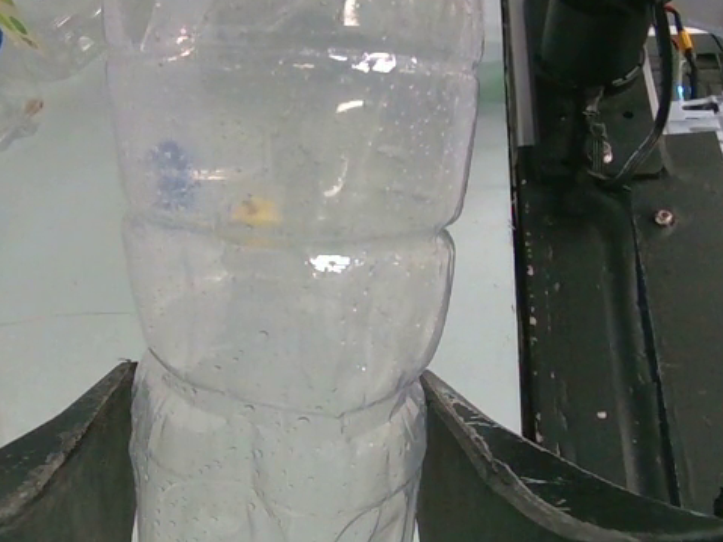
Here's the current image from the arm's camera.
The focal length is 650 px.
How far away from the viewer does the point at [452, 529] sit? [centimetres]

about 11.0 cm

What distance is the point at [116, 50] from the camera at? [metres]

about 0.091 m

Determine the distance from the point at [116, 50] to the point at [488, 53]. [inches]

about 17.6 in

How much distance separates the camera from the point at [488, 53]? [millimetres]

about 499 mm

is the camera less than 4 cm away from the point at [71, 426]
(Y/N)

N

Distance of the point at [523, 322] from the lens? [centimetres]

about 36.9 cm

